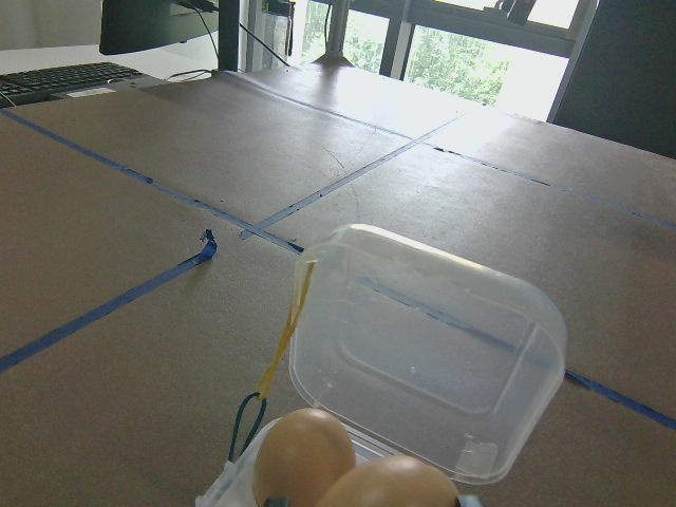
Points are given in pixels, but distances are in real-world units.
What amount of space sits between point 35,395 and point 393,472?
212mm

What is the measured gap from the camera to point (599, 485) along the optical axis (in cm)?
27.5

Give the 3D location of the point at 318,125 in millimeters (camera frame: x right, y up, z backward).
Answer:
(-31, 203, -761)

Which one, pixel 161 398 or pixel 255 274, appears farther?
pixel 255 274

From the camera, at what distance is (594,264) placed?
20.03 inches

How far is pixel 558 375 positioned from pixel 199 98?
2.425 feet

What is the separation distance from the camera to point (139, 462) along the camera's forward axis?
242 mm

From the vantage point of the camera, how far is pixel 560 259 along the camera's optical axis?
506 millimetres

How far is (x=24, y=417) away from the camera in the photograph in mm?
253

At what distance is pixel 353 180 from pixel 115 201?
0.877 ft

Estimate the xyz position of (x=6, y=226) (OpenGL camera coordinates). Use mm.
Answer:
(-267, 24, -395)

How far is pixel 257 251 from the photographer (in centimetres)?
42.4

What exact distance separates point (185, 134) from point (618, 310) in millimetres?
529

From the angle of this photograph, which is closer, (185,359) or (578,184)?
(185,359)

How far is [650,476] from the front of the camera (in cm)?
28.5

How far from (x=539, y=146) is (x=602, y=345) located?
56.2cm

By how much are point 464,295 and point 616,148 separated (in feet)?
3.018

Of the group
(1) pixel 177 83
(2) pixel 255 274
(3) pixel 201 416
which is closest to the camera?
(3) pixel 201 416

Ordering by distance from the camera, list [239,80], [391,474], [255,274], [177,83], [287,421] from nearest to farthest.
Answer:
[391,474] < [287,421] < [255,274] < [177,83] < [239,80]

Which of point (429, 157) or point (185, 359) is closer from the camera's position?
point (185, 359)

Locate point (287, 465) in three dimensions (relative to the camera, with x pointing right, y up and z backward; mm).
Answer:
(-20, -82, -193)

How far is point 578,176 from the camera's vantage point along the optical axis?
2.460ft

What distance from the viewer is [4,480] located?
22.4 centimetres
